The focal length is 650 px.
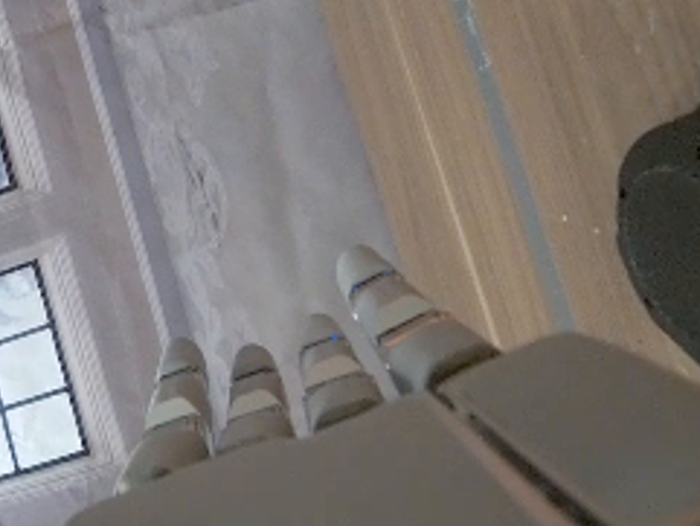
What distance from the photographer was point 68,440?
1.750 ft

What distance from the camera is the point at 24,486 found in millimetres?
526

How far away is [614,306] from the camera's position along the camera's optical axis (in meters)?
0.29

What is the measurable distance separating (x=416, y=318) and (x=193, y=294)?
454mm

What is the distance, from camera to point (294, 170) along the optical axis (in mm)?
578

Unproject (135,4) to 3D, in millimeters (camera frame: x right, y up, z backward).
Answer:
(-191, 214, -557)

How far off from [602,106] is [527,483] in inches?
8.12

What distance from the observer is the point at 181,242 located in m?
0.56

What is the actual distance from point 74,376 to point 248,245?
0.624ft

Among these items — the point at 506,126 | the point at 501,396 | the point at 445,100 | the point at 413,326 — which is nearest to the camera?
the point at 501,396

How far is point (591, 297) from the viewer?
0.31 m

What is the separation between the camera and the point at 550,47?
272mm

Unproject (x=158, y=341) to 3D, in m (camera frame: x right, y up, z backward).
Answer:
(-0.168, -0.064, -0.550)

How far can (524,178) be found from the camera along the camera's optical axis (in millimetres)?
327

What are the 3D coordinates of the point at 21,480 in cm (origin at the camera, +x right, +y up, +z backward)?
(-29.3, -18.4, -52.6)

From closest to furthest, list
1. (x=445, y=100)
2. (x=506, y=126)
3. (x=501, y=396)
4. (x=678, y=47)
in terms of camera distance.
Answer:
1. (x=501, y=396)
2. (x=678, y=47)
3. (x=506, y=126)
4. (x=445, y=100)

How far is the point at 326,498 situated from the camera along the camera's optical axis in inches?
2.73

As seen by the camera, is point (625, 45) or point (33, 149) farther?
point (33, 149)

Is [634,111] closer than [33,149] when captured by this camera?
Yes

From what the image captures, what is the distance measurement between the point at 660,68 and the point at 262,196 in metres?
0.39

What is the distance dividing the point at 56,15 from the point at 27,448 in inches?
14.38

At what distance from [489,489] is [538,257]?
0.28 metres

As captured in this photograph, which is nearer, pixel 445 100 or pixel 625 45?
pixel 625 45
